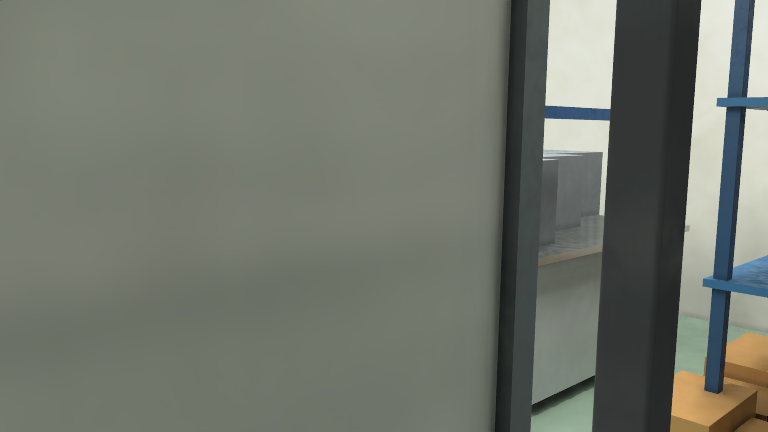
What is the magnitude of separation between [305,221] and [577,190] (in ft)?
13.043

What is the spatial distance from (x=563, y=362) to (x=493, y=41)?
323.7 cm

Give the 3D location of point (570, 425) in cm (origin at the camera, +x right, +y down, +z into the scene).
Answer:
(92.7, 104.2, 344.7)

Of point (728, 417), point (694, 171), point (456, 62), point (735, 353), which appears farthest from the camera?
point (694, 171)

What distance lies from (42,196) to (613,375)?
337 millimetres

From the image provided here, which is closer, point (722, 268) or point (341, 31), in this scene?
point (341, 31)

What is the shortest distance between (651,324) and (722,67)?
5.621m

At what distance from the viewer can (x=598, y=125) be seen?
19.379 ft

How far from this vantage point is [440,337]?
0.683 metres

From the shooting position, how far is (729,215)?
8.104ft

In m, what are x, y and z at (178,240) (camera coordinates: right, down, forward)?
(-0.141, 0.017, 0.474)

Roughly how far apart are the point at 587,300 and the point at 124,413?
357.7 cm

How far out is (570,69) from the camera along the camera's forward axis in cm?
605.3

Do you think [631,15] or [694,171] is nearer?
[631,15]

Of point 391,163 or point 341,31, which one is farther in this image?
point 391,163

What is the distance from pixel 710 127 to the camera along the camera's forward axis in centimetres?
525.3

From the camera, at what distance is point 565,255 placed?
11.402 ft

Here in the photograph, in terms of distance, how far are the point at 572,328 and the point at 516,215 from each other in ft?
10.363

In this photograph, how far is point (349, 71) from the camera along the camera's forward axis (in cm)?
56.6

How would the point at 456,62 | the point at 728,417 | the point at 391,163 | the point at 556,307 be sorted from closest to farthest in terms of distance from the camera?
the point at 391,163 → the point at 456,62 → the point at 728,417 → the point at 556,307

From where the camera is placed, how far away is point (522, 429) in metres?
0.769

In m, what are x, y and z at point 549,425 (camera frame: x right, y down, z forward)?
(0.822, 1.041, 3.444)

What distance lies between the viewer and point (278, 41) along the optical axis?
51.4 cm
